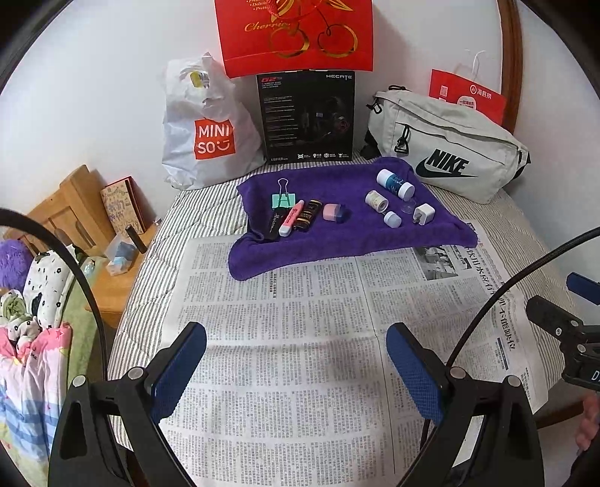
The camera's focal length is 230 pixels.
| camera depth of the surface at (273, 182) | 434 millimetres |
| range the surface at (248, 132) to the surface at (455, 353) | 530 millimetres |
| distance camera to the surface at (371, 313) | 264 millimetres |
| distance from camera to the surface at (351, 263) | 319 millimetres |
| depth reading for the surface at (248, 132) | 430 millimetres |
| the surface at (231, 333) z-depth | 259 millimetres |
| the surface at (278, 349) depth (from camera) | 242 millimetres |
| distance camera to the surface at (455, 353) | 210 millimetres |
